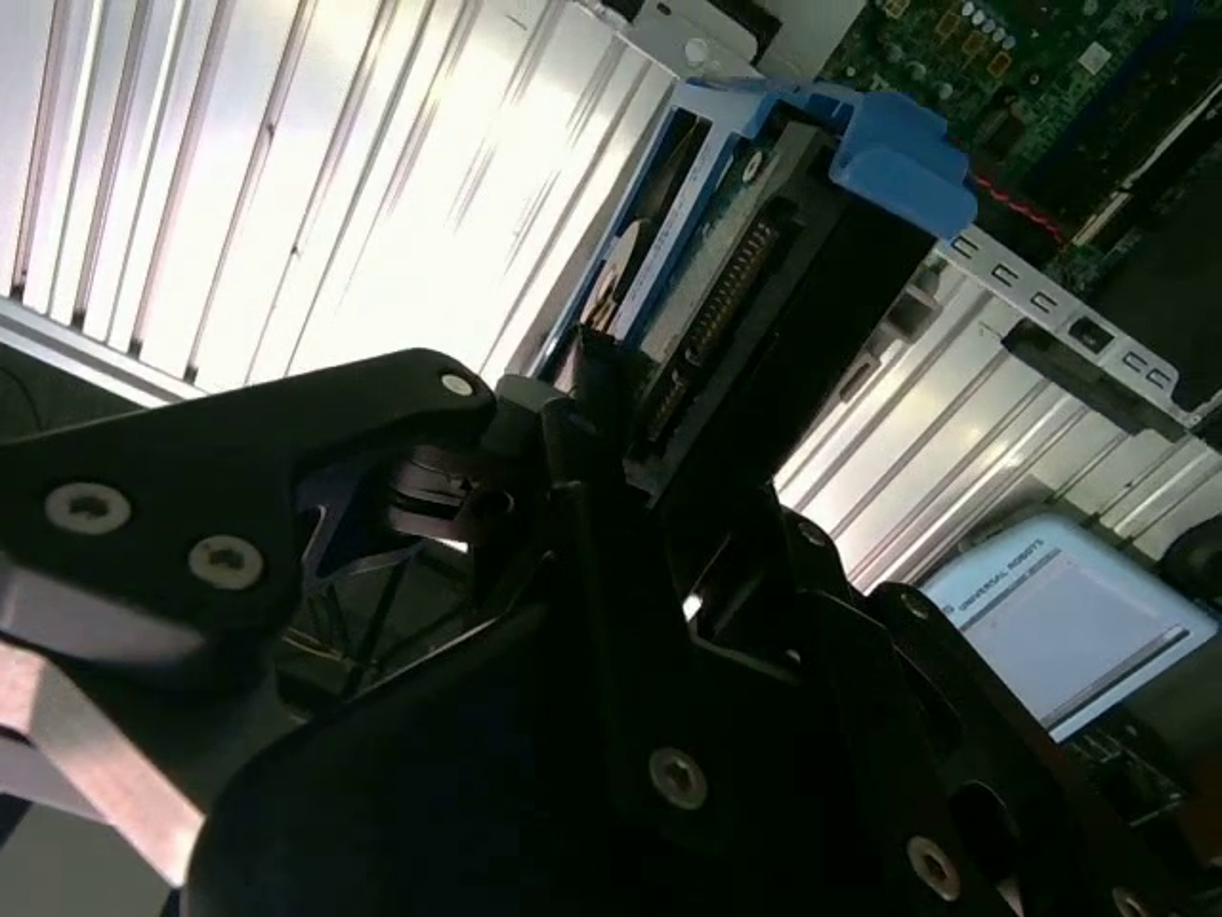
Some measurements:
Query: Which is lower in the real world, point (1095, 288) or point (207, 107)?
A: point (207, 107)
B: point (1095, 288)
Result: A
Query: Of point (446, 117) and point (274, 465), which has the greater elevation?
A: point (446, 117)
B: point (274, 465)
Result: B
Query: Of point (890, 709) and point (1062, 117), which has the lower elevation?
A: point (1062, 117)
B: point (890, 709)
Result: A
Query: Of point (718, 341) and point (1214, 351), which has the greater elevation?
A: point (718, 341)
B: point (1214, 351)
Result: A
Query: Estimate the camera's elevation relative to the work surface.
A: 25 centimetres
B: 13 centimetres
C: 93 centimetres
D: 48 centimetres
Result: D
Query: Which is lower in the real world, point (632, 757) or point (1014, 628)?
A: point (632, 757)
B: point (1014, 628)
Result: B
